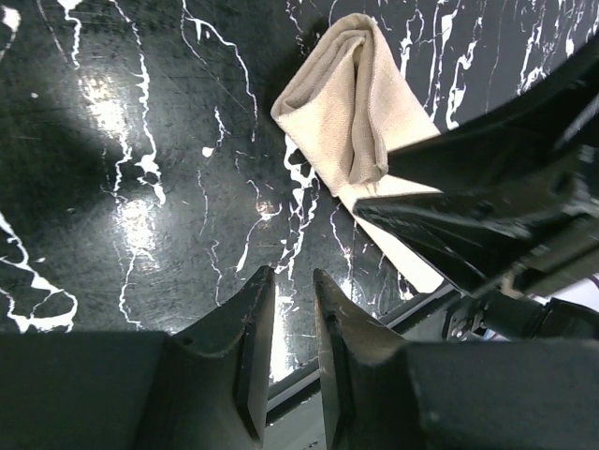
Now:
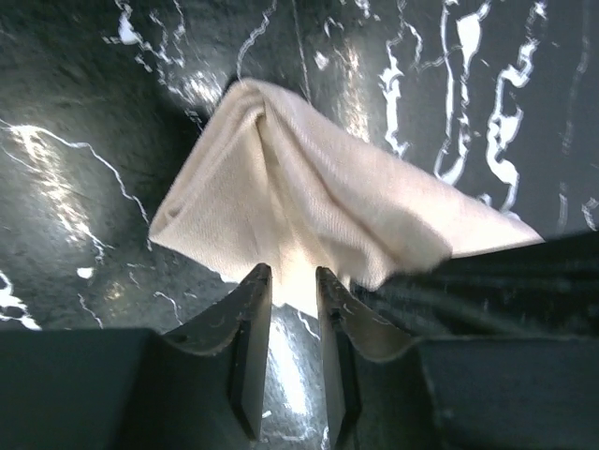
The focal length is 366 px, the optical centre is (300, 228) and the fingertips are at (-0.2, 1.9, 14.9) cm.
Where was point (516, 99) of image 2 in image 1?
[463, 78]
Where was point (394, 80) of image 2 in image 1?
[407, 47]
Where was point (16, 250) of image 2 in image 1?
[167, 122]
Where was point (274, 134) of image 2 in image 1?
[365, 59]
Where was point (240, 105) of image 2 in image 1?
[344, 34]
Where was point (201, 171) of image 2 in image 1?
[311, 77]
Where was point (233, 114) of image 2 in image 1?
[337, 40]
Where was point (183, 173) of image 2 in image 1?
[296, 77]
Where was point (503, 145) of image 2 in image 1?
[454, 109]
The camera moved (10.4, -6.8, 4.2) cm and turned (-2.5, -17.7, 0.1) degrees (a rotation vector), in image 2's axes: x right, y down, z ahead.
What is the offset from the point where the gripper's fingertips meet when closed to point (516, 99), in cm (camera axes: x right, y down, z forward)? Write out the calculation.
In image 1: (463, 78)
Lens distortion: small
Corrected for the turn = (463, 78) rotated by (2.5, 17.7, -0.1) degrees = (632, 22)
Parallax in x = 632 − 516 = 116 px
Pixels from centre = 632 − 300 = 332 px
Depth = (focal length × move right − pixels from centre × move ahead) ÷ parallax = (366 × 10.4 − 332 × 4.2) ÷ 116 = (3806.4 − 1394.4) ÷ 116 = 2412 ÷ 116 = 20.8 cm
Right of the camera ≈ 12.4 cm
Down from the camera ≈ -7.4 cm
From the fingertips = (right, down, depth) − fingertips = (12.4, -7.4, 20.8) − (-0.2, 1.9, 14.9) = (12.6, -9.3, 5.9) cm
Between the fingers? no
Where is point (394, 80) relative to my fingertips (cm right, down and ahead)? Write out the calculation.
In image 1: (407, 47)
Lens distortion: small
Corrected for the turn = (407, 47) rotated by (2.5, 17.7, -0.1) degrees = (551, -5)
Parallax in x = 551 − 394 = 157 px
Pixels from centre = 551 − 300 = 251 px
Depth = (focal length × move right − pixels from centre × move ahead) ÷ parallax = (366 × 10.4 − 251 × 4.2) ÷ 157 = (3806.4 − 1054.2) ÷ 157 = 2752.2 ÷ 157 = 17.5 cm
Right of the camera = (x − centre x) × depth ÷ focal length = (394 − 300) × 17.5 ÷ 366 = 4.5 cm
Down from the camera = (y − centre y) × depth ÷ focal length = (80 − 228) × 17.5 ÷ 366 = -7.1 cm
From the fingertips = (right, down, depth) − fingertips = (4.5, -7.1, 17.5) − (-0.2, 1.9, 14.9) = (4.7, -9.0, 2.6) cm
Between the fingers? no
